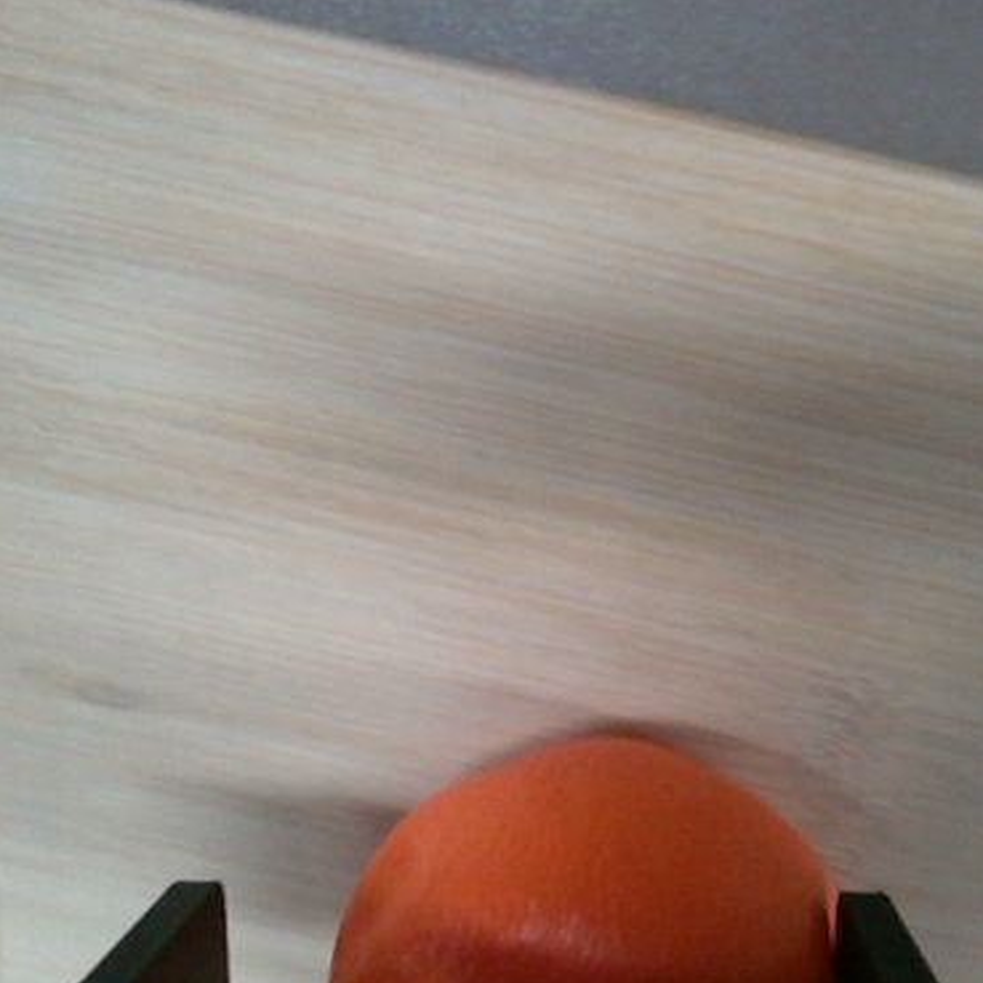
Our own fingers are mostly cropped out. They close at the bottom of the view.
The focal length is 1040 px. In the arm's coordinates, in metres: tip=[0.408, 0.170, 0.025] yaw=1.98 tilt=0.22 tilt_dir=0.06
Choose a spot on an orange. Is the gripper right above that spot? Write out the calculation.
Orange: at (579, 979)
Spot straight below the gripper: (532, 947)
Offset right in the picture ≈ 0.011 m
Offset up in the picture ≈ 0.020 m (measured in the arm's xy plane; from this camera angle, the point appears below the landing spot)
Picture right, in the arm's axes = (cos(yaw), sin(yaw)) = (cos(1.98), sin(1.98)) = (-0.398, 0.917)
Picture up, in the arm's axes = (-sin(yaw), cos(yaw)) = (-0.917, -0.398)
Move = offset right * picture right + offset up * picture up = 0.011 * (-0.398, 0.917) + 0.020 * (-0.917, -0.398) = (-0.023, 0.002) m
New position = tip + move = (0.408, 0.170) + (-0.023, 0.002) = (0.385, 0.172) m
Length of the move = sqrt((-0.023)^2 + 0.002^2) = 0.023 m
Lined up (within 0.02 m)? 0.023 >= 0.02, so no
